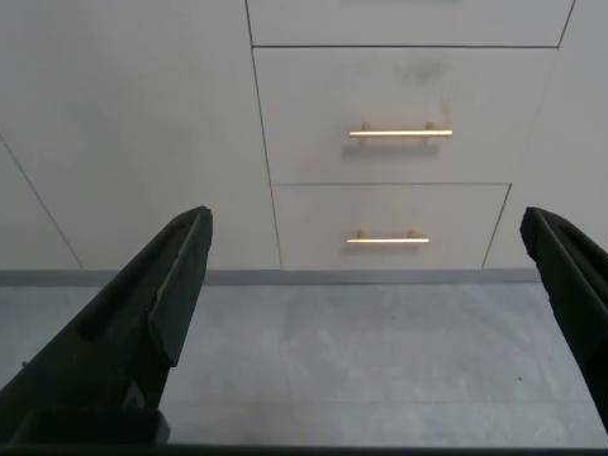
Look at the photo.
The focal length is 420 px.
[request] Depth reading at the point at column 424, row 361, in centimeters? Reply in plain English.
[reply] Estimated at 74.6 centimetres.
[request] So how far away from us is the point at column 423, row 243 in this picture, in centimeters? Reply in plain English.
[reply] Its depth is about 77.5 centimetres.
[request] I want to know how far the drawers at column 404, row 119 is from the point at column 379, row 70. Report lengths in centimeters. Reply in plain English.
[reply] They're about 8.6 centimetres apart.
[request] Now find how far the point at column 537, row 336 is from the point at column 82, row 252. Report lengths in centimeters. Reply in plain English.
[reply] Just about 89.0 centimetres.
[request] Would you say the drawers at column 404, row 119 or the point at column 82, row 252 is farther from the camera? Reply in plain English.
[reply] Farther: the point at column 82, row 252
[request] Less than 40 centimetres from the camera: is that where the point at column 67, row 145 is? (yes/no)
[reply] No
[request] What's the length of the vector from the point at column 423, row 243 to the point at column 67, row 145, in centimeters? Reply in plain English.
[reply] Close to 61.6 centimetres.
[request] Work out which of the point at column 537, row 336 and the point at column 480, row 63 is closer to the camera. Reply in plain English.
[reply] The point at column 480, row 63, it seems.
